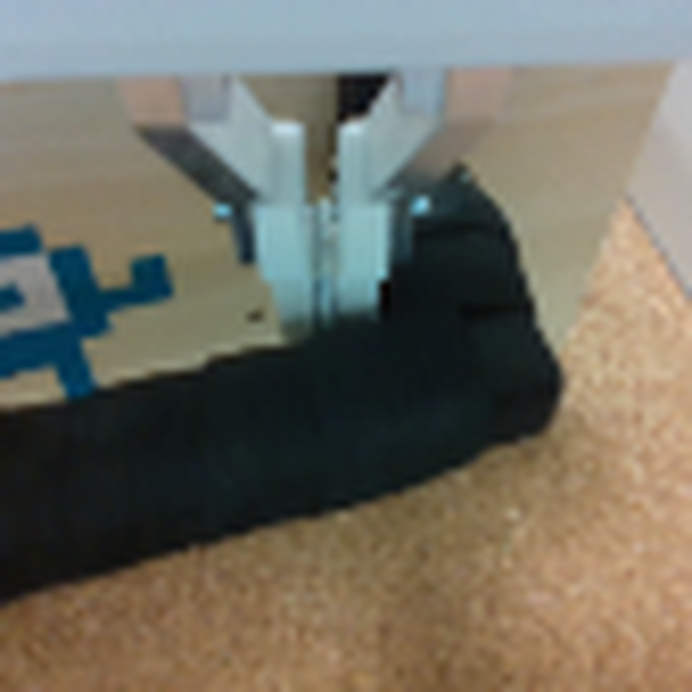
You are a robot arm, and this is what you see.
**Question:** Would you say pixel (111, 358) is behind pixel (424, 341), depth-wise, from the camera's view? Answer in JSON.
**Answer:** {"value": true}

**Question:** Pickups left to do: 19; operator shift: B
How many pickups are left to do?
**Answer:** There are 19 pickups left to do.

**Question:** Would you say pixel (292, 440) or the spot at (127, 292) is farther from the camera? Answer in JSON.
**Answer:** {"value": "spot at (127, 292)"}

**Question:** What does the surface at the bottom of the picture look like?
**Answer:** It is a brown, speckled surface that looks like carpet or cork.

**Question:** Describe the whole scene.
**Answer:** A metallic two-fingered gripper reaches down from the top of the blurry picture toward a long, black, soft-looking object. Behind it is a pale wood-like surface with a blocky blue design at the left. A speckled brown surface fills the lower part of the view.

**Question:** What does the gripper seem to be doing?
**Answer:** It seems to be reaching for or gripping a dark, soft-looking object.

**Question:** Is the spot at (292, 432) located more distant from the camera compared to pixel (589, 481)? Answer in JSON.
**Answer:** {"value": false}

